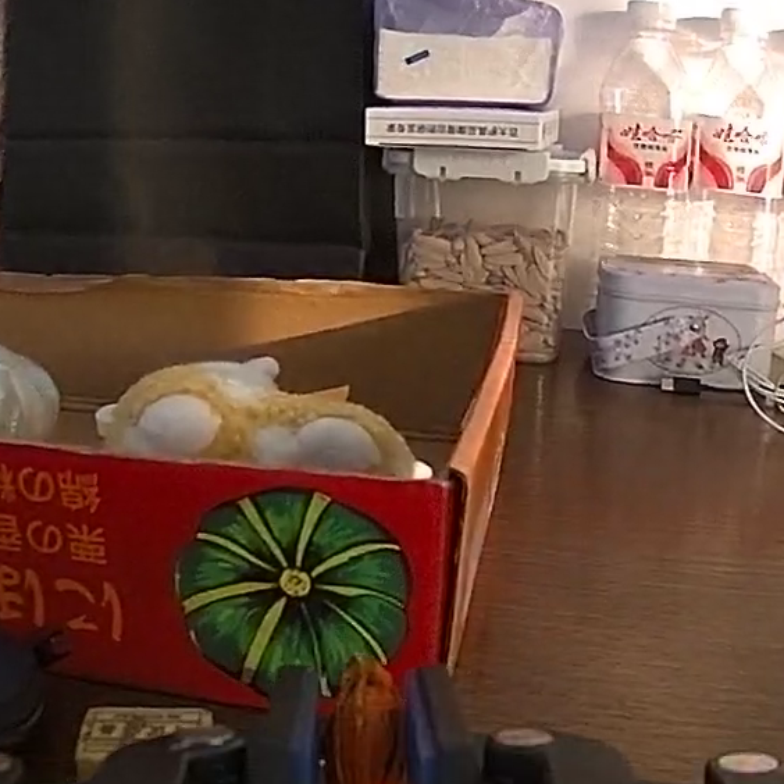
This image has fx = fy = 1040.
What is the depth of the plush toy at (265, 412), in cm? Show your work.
Real span ≈ 9.2 cm
Edge pixels: (115, 399), (390, 423)
Span in pixels = √((390 - 115)² + (423 - 399)²) = 276 px
Depth = focal length · real span / span in pixels = 1040 · 9.2 / 276 = 34.7 cm
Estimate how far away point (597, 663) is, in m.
0.30
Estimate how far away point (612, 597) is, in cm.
33.8
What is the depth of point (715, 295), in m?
0.56
